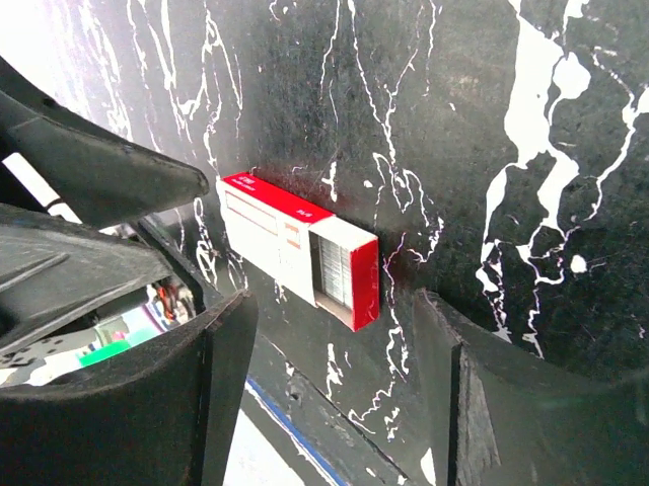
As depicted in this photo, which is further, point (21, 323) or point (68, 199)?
point (68, 199)

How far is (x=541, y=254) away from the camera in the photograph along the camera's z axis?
109 millimetres

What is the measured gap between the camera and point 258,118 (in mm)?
191

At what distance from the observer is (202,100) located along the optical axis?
226 millimetres

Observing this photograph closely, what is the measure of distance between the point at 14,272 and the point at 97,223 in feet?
0.203

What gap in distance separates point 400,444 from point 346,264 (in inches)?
3.97

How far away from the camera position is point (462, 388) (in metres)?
0.083

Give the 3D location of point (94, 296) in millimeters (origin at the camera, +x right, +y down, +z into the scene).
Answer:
(-91, 21, 180)

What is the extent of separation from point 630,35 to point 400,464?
19.6cm

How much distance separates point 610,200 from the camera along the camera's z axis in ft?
0.300

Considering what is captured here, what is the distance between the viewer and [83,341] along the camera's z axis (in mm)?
379

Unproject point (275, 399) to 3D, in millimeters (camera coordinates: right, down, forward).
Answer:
(-34, 110, 310)

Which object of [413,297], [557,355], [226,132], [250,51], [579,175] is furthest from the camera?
[226,132]

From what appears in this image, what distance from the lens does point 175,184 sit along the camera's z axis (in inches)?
8.63

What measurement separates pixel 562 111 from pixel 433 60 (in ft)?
0.120

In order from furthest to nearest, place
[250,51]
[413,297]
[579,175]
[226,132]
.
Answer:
[226,132] → [250,51] → [413,297] → [579,175]

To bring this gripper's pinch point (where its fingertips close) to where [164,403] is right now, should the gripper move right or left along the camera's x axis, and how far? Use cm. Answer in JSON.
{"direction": "left", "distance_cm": 3.1}

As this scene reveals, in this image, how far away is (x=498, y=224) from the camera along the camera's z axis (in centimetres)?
11.6

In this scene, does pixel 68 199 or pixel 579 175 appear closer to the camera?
pixel 579 175

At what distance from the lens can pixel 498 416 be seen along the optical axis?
6.3 centimetres

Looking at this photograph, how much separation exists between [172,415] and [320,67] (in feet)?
0.380

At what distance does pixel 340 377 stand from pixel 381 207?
106 millimetres

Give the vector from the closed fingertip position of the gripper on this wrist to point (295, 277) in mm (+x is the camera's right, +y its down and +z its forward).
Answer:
(-15, -5, 34)

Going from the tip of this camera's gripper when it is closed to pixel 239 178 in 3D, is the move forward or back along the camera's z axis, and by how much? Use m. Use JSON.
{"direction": "forward", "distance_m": 0.060}

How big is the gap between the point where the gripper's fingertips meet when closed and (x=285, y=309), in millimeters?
96

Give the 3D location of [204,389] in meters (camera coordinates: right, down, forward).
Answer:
(-0.026, 0.032, 0.099)

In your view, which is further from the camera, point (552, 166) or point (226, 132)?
point (226, 132)
